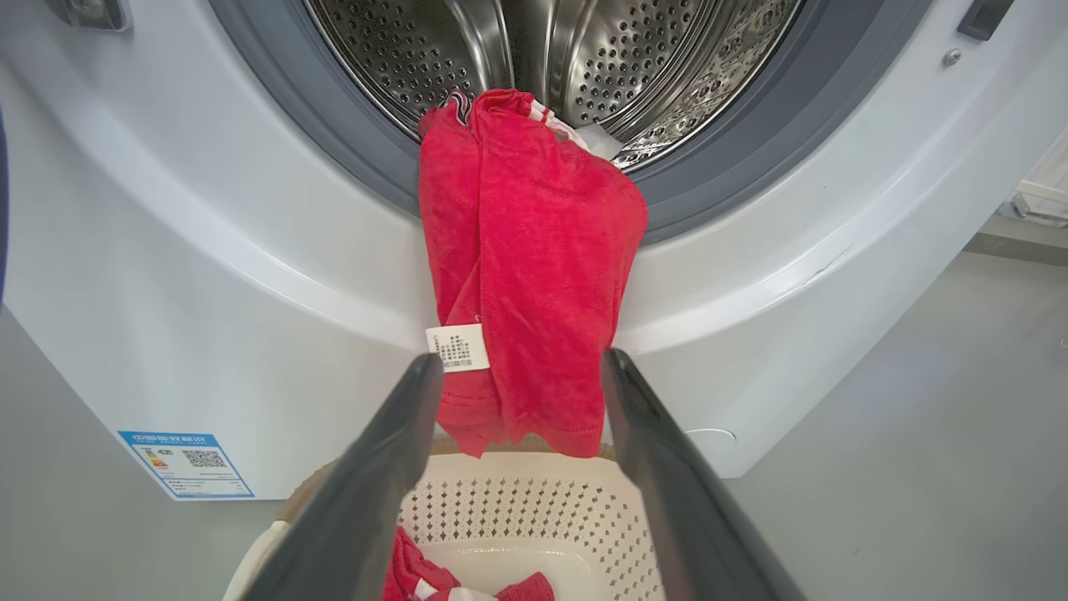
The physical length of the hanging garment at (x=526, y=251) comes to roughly 20.5cm.
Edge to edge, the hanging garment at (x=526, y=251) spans 10.0cm.
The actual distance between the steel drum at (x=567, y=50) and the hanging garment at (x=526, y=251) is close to 39.1cm.
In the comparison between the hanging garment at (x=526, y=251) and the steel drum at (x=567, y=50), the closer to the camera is the hanging garment.
